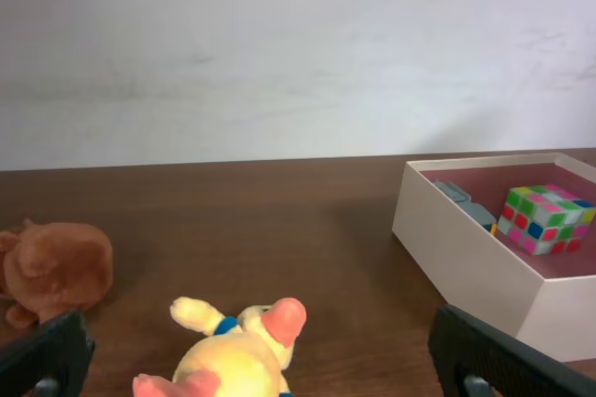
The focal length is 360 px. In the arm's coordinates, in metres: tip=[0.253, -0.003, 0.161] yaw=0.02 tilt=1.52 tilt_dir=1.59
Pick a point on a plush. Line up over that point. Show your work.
Plush: at (53, 257)
Going straight down, the gripper lands: below the picture
Error right in the picture ~ -0.172 m
Error up in the picture ~ 0.163 m
Picture right, in the arm's axes = (cos(yaw), sin(yaw)) = (cos(0.02), sin(0.02)) = (1.000, 0.020)
Picture up, in the arm's axes = (-sin(yaw), cos(yaw)) = (-0.020, 1.000)
Move = error right * picture right + error up * picture up = -0.172 * (1.000, 0.020) + 0.163 * (-0.020, 1.000) = (-0.175, 0.160) m
Target = tip + move = (0.253, -0.003) + (-0.175, 0.160) = (0.078, 0.157) m
Distance to move = sqrt((-0.175)**2 + 0.160**2) = 0.237 m
Lined up before moving (within 0.02 m)? 0.237 >= 0.02, so no
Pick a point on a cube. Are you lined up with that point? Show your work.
Cube: at (545, 220)
Going straight down, the gripper lands: below the picture
Error right in the picture ~ 0.290 m
Error up in the picture ~ 0.244 m
Picture right, in the arm's axes = (cos(yaw), sin(yaw)) = (cos(0.02), sin(0.02)) = (1.000, 0.020)
Picture up, in the arm's axes = (-sin(yaw), cos(yaw)) = (-0.020, 1.000)
Move = error right * picture right + error up * picture up = 0.290 * (1.000, 0.020) + 0.244 * (-0.020, 1.000) = (0.285, 0.250) m
Target = tip + move = (0.253, -0.003) + (0.285, 0.250) = (0.538, 0.247) m
Distance to move = sqrt(0.285**2 + 0.250**2) = 0.379 m
Lined up (within 0.02 m)? 0.379 >= 0.02, so no
